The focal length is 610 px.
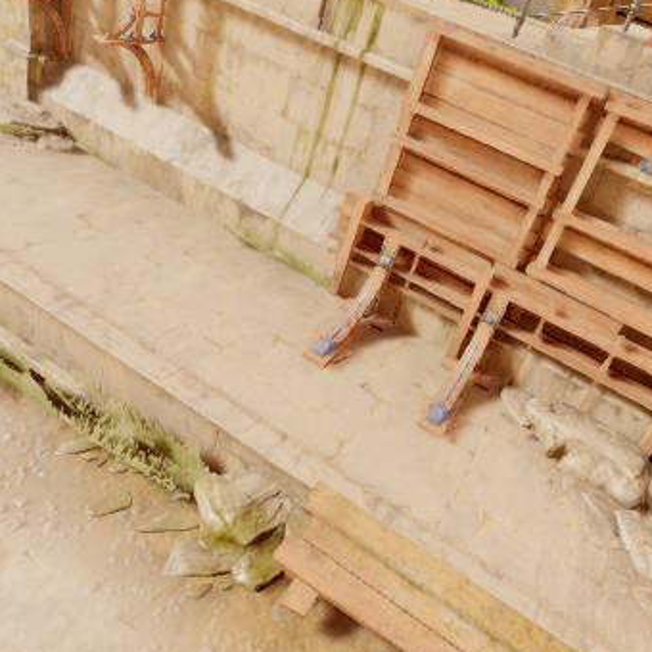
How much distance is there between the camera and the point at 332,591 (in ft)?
16.3

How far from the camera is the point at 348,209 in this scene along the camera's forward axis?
24.1 ft

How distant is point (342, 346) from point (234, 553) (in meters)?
2.38

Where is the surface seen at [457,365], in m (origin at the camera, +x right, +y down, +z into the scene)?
(1.50, 0.41, 6.93)

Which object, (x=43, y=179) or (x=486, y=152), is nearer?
(x=486, y=152)

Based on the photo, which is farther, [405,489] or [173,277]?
[173,277]

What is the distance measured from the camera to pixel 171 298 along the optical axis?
7058mm

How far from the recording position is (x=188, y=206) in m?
8.66

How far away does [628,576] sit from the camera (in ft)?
18.3

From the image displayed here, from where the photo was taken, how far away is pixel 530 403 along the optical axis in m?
6.87

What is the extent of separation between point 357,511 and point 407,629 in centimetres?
94

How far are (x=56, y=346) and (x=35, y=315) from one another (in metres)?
0.38

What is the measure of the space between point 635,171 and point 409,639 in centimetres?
463

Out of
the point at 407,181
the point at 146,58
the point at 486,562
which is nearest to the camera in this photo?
the point at 486,562

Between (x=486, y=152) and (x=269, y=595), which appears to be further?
(x=486, y=152)

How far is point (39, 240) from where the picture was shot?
23.9 ft

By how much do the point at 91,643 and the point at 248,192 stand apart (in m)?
5.13

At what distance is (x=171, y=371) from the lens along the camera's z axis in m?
6.15

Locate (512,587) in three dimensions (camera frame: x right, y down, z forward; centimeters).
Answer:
(154, 207, 519)

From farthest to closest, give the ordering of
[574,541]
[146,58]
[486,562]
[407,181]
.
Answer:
[146,58] → [407,181] → [574,541] → [486,562]

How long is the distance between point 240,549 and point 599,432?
3877 mm

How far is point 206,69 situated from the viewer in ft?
26.4

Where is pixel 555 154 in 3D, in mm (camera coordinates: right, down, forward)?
(2389, -1786, 5966)
